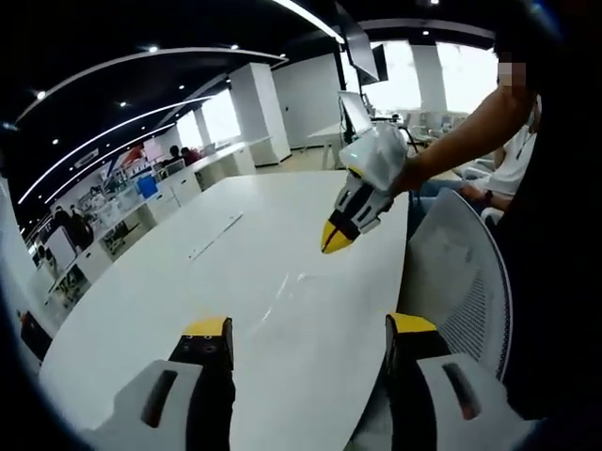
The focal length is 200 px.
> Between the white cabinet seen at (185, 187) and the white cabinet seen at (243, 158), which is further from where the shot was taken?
The white cabinet seen at (243, 158) is further away.
